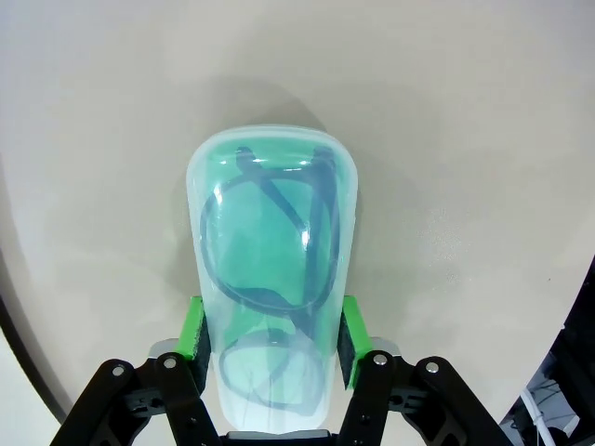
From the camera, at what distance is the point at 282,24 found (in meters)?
0.112

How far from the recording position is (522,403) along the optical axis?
164.6 centimetres

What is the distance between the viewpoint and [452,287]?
0.163 m

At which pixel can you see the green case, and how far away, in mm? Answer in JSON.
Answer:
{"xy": [274, 252], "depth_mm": 115}

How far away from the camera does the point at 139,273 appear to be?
0.524 ft

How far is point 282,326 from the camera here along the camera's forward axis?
0.403 ft

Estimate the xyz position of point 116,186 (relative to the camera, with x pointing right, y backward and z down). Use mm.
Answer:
(-84, -140, -20)

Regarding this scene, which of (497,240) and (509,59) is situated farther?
(497,240)

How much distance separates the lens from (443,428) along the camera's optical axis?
0.079 meters

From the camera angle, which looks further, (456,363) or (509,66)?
(456,363)

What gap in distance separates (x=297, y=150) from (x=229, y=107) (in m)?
0.040

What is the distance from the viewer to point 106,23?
108 millimetres

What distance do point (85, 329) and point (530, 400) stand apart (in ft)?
7.776

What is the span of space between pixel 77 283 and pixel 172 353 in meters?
0.107

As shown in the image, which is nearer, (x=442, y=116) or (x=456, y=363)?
(x=442, y=116)

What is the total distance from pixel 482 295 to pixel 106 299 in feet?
0.698

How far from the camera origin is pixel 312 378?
133 millimetres

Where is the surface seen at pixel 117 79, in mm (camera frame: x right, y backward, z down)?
(-77, -119, -64)
